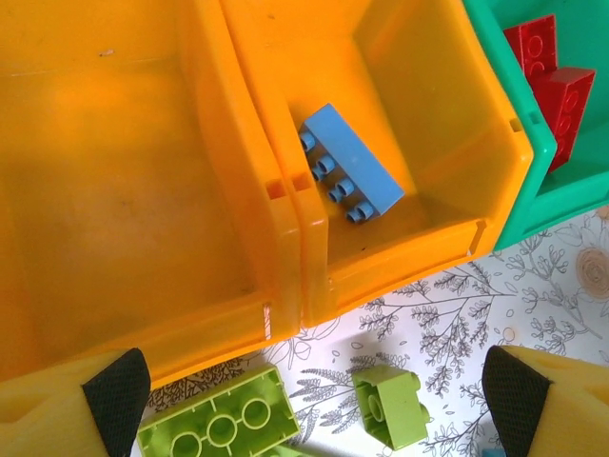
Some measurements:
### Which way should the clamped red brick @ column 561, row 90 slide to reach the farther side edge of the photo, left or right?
left

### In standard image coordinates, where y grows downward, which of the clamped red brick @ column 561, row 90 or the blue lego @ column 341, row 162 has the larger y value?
the blue lego

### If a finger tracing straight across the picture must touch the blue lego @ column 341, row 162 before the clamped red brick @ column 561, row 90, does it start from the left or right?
left

